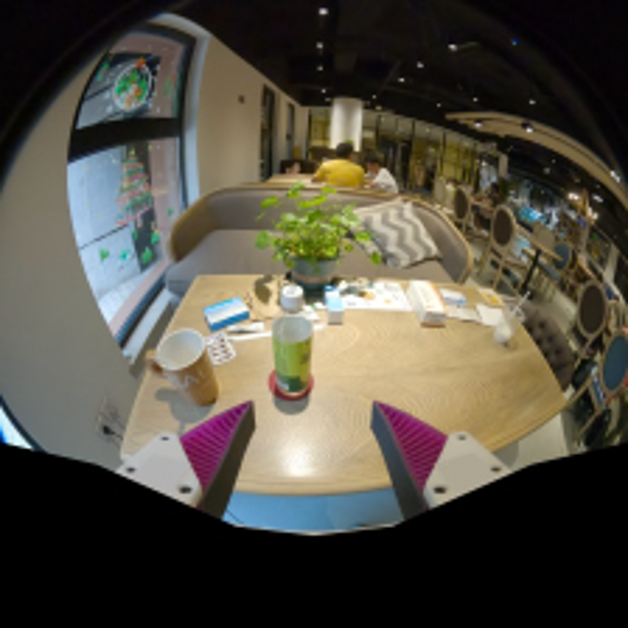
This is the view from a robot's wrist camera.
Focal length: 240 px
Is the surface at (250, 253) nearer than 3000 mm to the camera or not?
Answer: Yep.
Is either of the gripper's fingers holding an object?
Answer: No, the gripper is empty.
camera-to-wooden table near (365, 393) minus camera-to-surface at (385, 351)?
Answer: -93 mm.
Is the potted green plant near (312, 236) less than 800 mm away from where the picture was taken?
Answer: Yep.
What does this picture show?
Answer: A gripper with two purple-lined fingers faces a wooden table holding a mug, a bottle, a leafy plant and small boxes, in what looks like a café with a sofa and chairs.
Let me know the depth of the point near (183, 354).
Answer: 394 mm.
